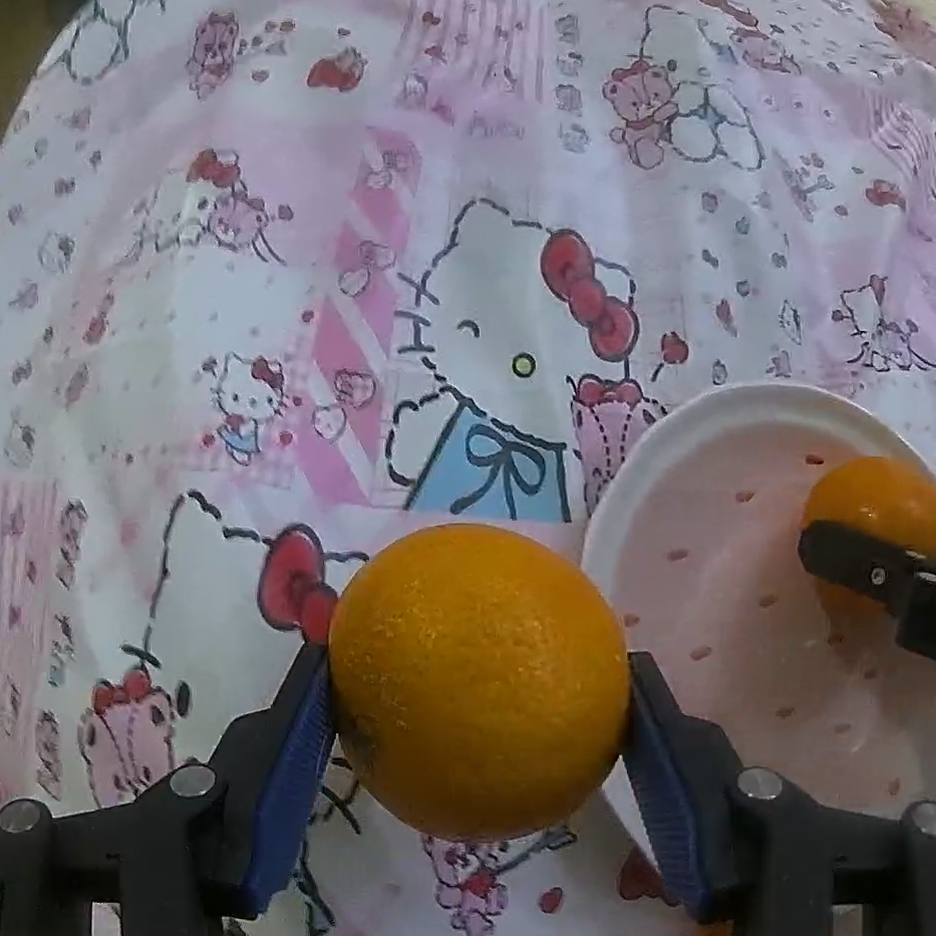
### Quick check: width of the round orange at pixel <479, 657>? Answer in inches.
Approximately 2.0 inches.

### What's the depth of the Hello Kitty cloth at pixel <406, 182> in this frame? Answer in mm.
Somewhere near 229 millimeters.

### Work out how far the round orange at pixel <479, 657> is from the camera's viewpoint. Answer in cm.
Its depth is about 9.3 centimeters.

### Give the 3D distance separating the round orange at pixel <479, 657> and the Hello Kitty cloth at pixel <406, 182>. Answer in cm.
Around 20.9 centimeters, point to point.

